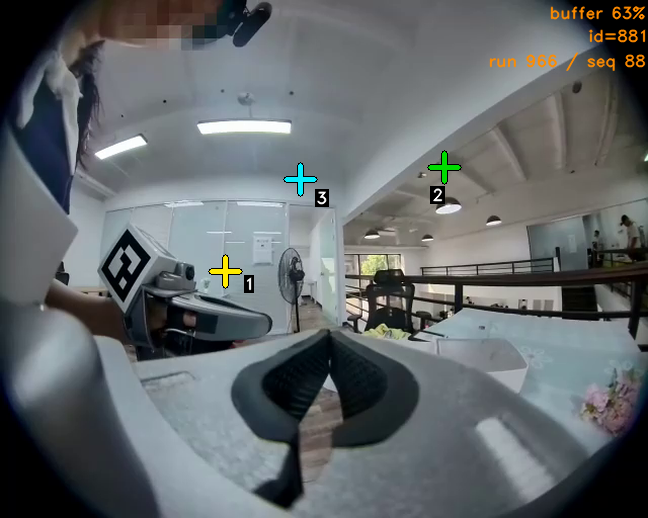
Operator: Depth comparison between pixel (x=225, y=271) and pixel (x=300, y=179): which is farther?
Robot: pixel (x=300, y=179)
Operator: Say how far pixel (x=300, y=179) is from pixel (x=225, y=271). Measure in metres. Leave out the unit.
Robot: 2.26
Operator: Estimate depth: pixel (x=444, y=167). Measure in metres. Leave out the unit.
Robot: 3.12
